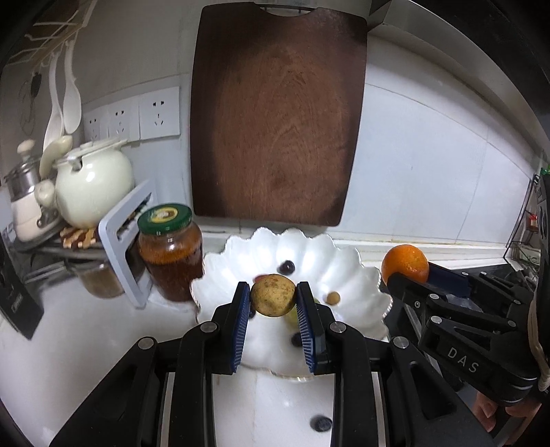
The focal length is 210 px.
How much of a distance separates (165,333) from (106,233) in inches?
6.69

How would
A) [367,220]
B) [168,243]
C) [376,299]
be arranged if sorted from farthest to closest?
[367,220], [376,299], [168,243]

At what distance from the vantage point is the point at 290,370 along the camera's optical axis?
0.220m

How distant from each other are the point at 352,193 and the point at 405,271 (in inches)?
10.45

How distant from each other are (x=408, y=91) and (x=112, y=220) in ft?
1.702

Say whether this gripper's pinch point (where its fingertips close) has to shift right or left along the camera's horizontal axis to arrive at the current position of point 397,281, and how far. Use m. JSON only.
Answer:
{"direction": "right", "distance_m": 0.095}

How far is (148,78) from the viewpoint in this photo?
0.827ft

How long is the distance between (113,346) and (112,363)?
33mm

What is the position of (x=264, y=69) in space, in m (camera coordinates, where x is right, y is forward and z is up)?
(-0.012, 0.243, 0.241)

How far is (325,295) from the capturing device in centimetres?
34.8

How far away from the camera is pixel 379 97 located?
0.277 meters

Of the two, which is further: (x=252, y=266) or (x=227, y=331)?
(x=252, y=266)

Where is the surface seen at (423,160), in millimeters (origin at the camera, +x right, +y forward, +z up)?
(310, 333, 149)

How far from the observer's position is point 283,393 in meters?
0.209

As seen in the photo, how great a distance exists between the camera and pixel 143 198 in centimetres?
30.8

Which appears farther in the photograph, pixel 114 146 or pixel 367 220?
pixel 367 220

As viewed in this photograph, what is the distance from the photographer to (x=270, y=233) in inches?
15.69

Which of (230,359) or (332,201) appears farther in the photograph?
(332,201)

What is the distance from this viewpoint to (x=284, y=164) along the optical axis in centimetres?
32.3

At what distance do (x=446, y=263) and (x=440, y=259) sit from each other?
0.025 meters

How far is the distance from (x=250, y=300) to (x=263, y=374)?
18.4 centimetres

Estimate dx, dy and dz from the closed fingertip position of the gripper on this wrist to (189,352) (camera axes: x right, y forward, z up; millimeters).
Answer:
(-28, -72, -5)

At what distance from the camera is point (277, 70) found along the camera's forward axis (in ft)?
0.800

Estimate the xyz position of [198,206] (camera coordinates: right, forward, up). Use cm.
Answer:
(-13.3, 36.2, 4.8)

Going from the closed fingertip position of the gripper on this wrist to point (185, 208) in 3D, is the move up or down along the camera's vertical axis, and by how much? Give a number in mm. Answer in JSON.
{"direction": "up", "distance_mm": 71}

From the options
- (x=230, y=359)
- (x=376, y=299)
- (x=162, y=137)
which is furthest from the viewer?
(x=162, y=137)

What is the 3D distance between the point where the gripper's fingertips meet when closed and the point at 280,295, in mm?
20
